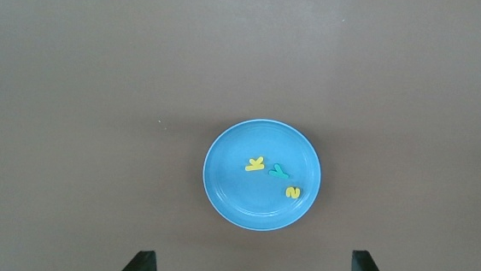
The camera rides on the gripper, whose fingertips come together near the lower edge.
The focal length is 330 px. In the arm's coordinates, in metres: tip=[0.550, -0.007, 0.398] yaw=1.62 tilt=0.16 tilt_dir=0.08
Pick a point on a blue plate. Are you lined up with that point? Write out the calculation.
Blue plate: at (248, 193)
Where the gripper would land: (268, 110)
Offset right in the picture ~ -0.039 m
Offset up in the picture ~ -0.144 m
Picture right, in the arm's axes = (cos(yaw), sin(yaw)) = (cos(1.62), sin(1.62)) = (-0.049, 0.999)
Picture up, in the arm's axes = (-sin(yaw), cos(yaw)) = (-0.999, -0.049)
Move = offset right * picture right + offset up * picture up = -0.039 * (-0.049, 0.999) + (-0.144) * (-0.999, -0.049) = (0.146, -0.032) m
Target = tip + move = (0.550, -0.007) + (0.146, -0.032) = (0.696, -0.039) m
Length of the move = sqrt(0.146**2 + (-0.032)**2) = 0.149 m
Lined up (within 0.02 m)? 0.149 >= 0.02, so no
